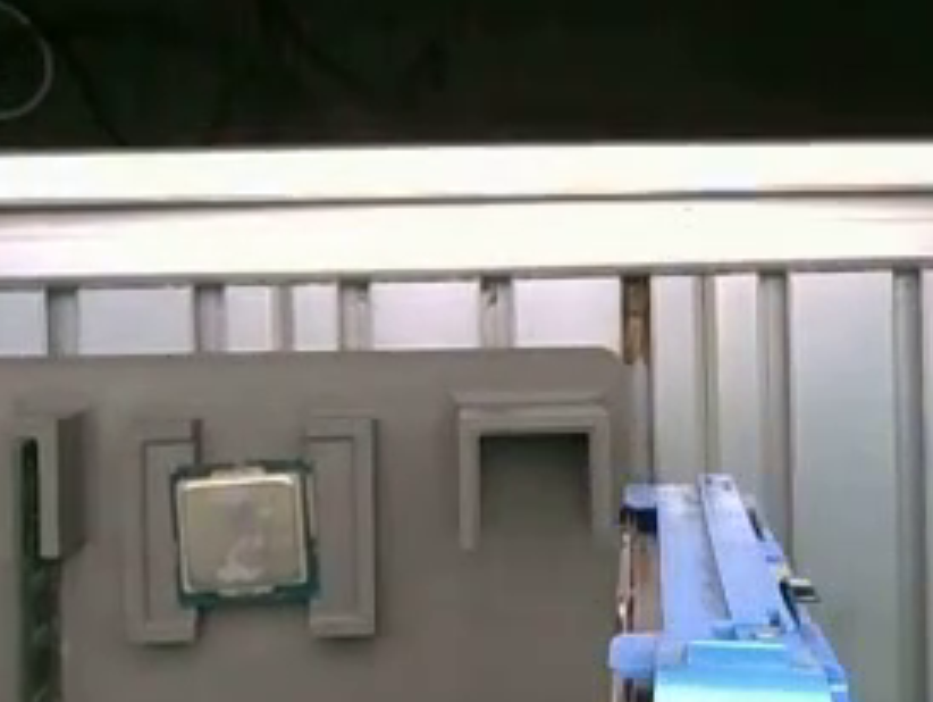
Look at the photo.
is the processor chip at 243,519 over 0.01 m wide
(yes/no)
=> yes
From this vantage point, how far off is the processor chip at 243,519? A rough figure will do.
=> around 14 in
